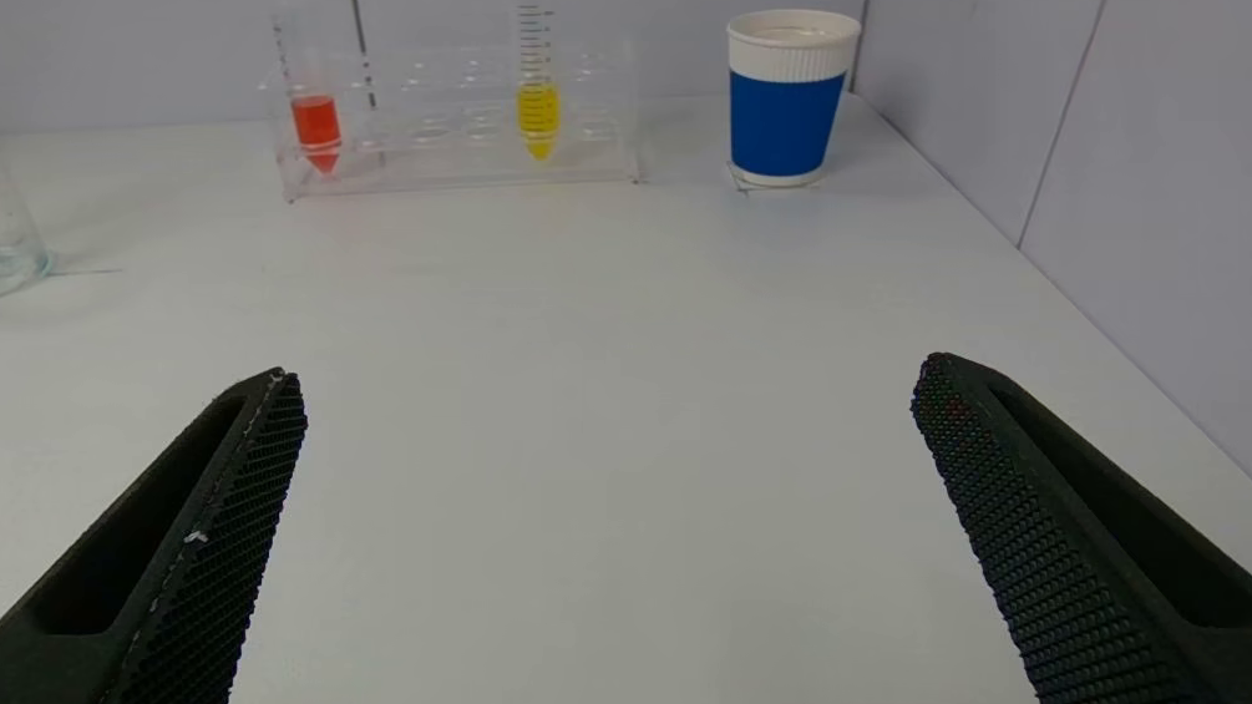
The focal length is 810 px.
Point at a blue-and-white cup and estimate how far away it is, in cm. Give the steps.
Pixel: (792, 46)
Edge pixels: (730, 98), (839, 98)
Size in the image = 839 - 730 = 109 px
True size ~ 6.4 cm
Depth = focal length * true size / size in the image = 810 * 6.4 / 109 = 47.6 cm
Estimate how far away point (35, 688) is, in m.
0.07
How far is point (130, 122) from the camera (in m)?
0.68
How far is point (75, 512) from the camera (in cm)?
31.6
